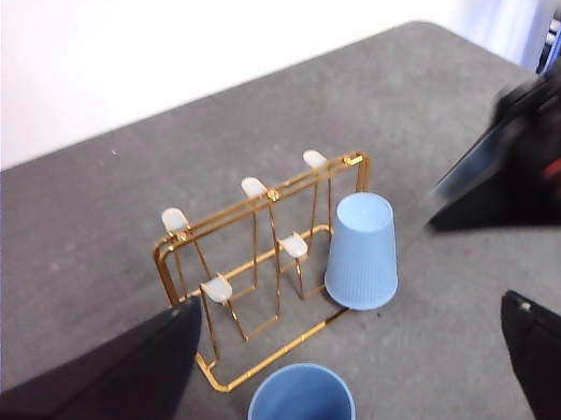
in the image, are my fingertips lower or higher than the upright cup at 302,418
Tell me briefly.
In the image, the fingertips appear higher than the upright cup at 302,418.
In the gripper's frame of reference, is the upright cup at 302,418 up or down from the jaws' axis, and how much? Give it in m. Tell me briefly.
Move the gripper 0.27 m down.
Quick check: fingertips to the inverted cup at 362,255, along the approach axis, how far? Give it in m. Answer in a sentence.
In the gripper's forward direction, the gap from the tips to the inverted cup at 362,255 measures 0.33 m.
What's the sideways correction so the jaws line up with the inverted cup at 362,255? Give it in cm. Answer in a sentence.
To line the gripper up with the inverted cup at 362,255, it needs to move 1 cm right.
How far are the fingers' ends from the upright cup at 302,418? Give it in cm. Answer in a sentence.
The upright cup at 302,418 lies roughly 37 cm from the fingertips.
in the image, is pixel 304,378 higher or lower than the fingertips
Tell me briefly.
Pixel 304,378 is lower in the image.
